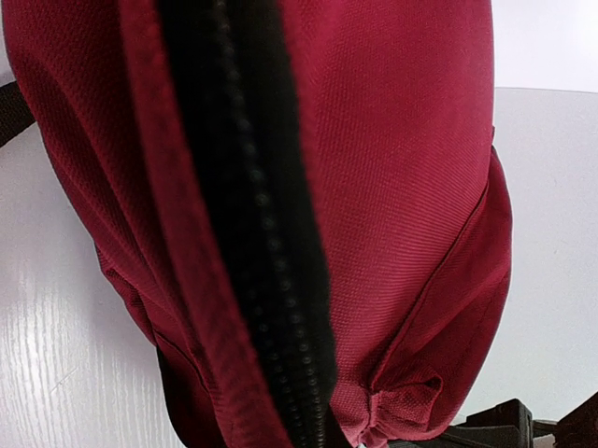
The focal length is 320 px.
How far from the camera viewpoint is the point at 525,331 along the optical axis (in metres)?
0.599

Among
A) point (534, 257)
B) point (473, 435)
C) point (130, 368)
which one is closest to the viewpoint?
point (473, 435)

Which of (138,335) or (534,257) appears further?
(534,257)

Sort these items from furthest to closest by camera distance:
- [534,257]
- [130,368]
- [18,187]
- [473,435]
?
[534,257] → [130,368] → [473,435] → [18,187]

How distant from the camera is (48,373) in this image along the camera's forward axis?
0.366ft

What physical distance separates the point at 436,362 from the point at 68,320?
0.177 m

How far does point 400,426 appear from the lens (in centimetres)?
12.0

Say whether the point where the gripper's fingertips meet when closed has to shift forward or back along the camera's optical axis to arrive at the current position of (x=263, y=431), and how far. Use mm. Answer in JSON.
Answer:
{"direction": "back", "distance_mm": 41}

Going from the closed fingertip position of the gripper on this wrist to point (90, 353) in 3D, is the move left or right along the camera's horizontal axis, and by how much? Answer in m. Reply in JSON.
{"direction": "left", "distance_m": 0.105}

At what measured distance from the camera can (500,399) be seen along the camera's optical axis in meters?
0.602

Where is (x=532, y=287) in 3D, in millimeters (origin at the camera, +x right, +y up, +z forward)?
(583, -166, 605)

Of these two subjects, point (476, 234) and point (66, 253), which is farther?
point (476, 234)

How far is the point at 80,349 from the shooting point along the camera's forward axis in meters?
0.129

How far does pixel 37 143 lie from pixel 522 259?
2.824 ft

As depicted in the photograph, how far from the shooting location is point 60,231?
121mm

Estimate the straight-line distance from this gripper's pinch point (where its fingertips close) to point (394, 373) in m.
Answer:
0.055

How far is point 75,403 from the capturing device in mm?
122

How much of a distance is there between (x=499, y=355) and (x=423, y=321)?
0.738 m

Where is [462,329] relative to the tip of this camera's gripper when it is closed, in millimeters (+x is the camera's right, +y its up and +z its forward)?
(83, -3, 41)

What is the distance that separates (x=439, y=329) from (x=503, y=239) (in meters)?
0.065

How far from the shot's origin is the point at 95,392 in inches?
5.25

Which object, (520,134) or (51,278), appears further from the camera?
(520,134)

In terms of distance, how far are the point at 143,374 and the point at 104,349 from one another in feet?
0.111

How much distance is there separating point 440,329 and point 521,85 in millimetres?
838

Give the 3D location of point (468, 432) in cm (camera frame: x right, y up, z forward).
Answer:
(9.4, -11.3, 12.3)

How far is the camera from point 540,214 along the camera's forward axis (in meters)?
0.611

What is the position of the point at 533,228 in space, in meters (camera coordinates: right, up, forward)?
(0.588, -0.024, 0.619)
